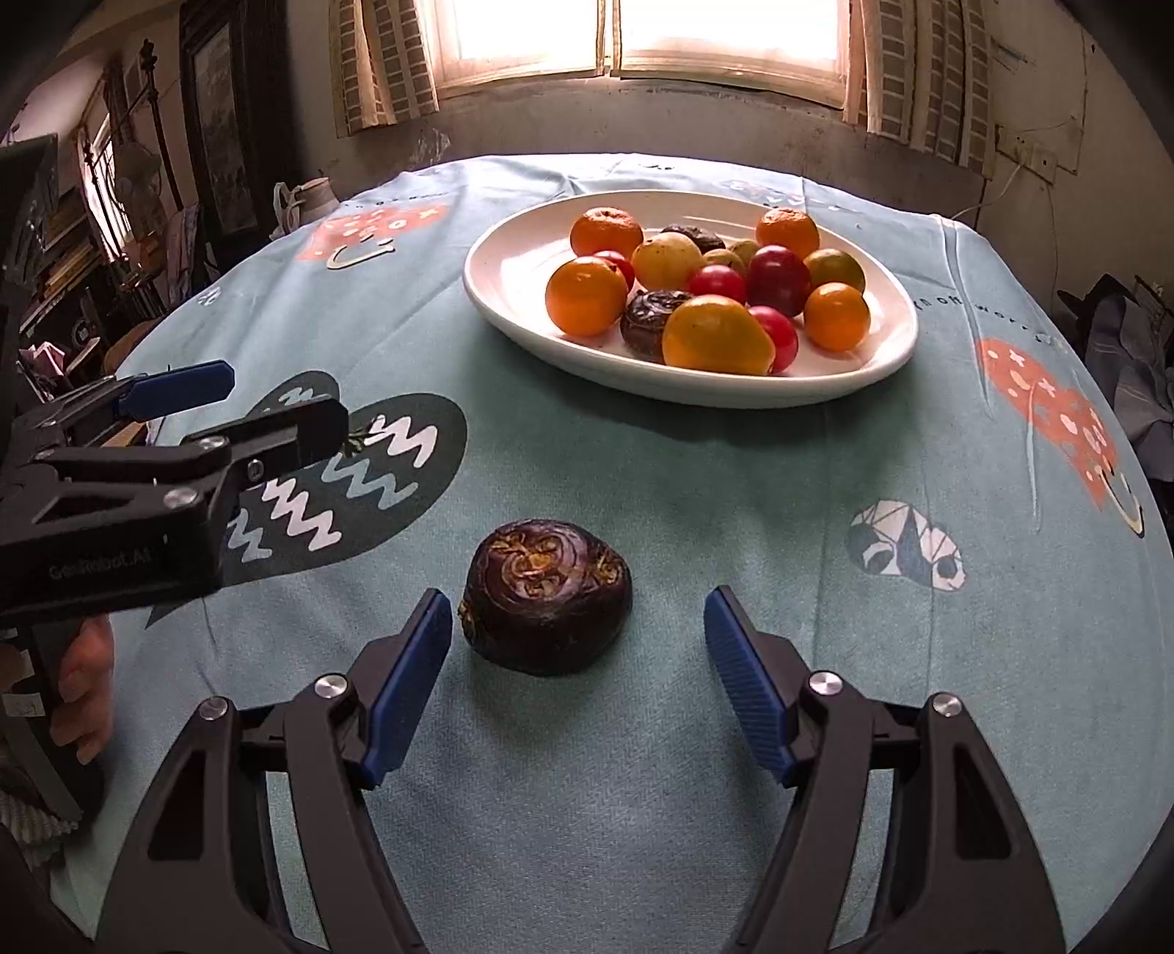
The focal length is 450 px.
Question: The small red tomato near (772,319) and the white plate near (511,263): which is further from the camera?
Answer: the white plate

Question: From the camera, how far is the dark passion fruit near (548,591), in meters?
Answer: roughly 0.109 meters

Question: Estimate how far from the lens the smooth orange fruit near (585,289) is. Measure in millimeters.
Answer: roughly 185 millimeters

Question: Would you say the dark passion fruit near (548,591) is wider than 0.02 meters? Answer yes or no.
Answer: yes

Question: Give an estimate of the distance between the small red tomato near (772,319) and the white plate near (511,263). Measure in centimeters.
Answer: roughly 15.9 centimeters

